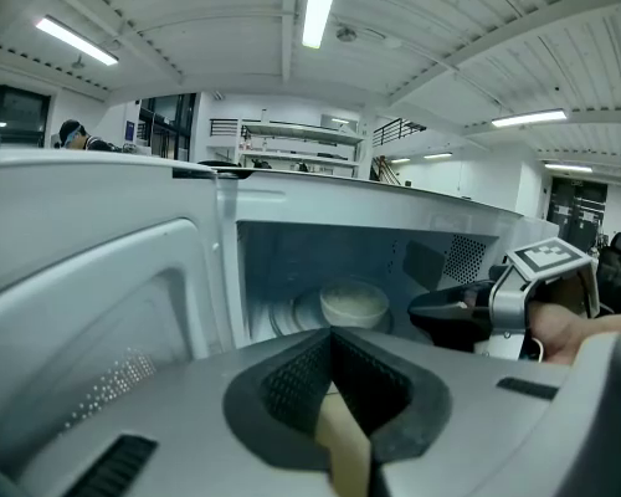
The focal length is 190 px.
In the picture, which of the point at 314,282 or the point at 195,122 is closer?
the point at 314,282

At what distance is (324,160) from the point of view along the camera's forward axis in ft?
8.957

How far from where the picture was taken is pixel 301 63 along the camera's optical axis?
2091mm

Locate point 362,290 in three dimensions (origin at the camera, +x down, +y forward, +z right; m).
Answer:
(0.066, 0.285, 0.080)

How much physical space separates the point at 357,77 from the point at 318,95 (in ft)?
2.378

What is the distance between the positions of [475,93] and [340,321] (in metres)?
3.900

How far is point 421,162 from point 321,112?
3.629m

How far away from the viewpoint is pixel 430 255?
29.3 cm

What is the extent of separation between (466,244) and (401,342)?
0.229 m

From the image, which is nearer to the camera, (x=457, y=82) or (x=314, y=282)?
(x=314, y=282)

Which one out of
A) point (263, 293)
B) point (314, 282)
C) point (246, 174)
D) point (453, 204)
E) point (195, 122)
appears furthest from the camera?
point (195, 122)

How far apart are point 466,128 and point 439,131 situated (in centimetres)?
73.8

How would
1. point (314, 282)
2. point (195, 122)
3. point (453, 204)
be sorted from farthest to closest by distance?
point (195, 122), point (314, 282), point (453, 204)

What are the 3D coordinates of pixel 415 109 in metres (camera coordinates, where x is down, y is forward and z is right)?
(-2.760, 2.825, 2.047)

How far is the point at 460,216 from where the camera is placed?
143 mm

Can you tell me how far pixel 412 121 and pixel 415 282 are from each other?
414.4 cm

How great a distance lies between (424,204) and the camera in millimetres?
134

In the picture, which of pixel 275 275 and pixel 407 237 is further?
pixel 275 275

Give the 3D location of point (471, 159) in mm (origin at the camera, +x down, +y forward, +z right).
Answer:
(-2315, 3598, 4208)

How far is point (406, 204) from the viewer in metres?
0.133

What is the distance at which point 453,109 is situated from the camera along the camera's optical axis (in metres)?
2.456

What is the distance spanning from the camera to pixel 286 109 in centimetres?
459.8

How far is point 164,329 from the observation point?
73 mm
